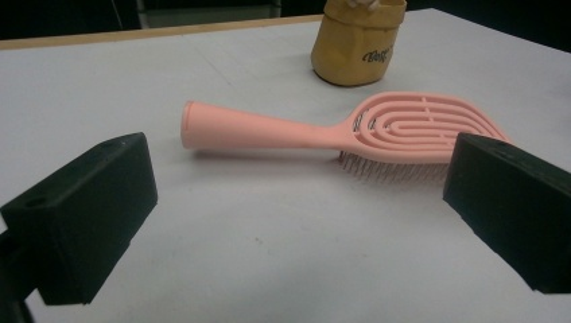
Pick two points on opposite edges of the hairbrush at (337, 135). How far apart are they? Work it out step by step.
Physical size: about 22.0 cm
Edge pixels: (181, 135), (504, 135)
Apparent size = 504 - 181 = 323 px
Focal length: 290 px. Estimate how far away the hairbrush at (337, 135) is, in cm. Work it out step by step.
Depth = focal length * physical size / apparent size = 290 * 22.0 / 323 = 19.8 cm
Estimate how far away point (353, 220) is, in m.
0.17
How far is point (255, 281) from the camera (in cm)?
13.8
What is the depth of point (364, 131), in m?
0.19
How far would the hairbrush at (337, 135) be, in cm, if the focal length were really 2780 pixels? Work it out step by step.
Depth = focal length * physical size / apparent size = 2780 * 22.0 / 323 = 189.3 cm
